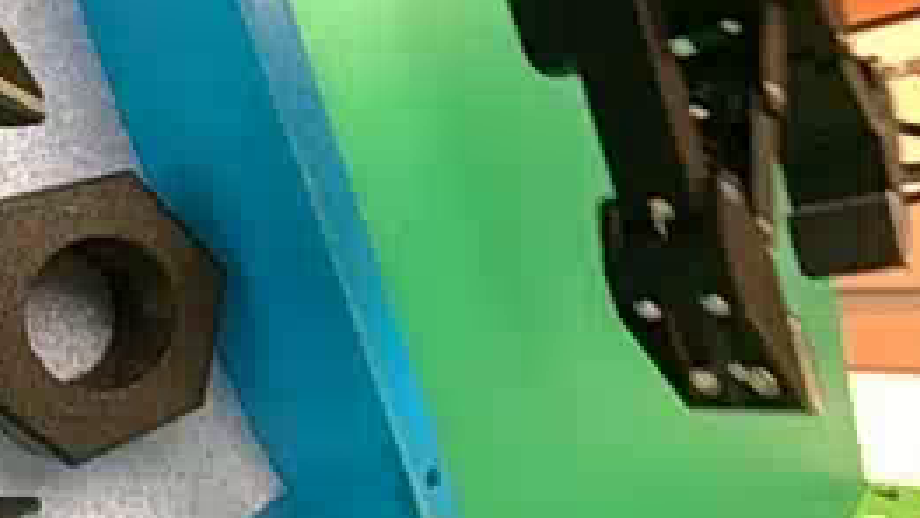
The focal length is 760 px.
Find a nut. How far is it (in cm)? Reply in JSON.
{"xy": [103, 218], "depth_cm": 25.4}
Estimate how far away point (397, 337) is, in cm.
27.1
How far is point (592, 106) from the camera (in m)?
0.143
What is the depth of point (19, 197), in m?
0.235
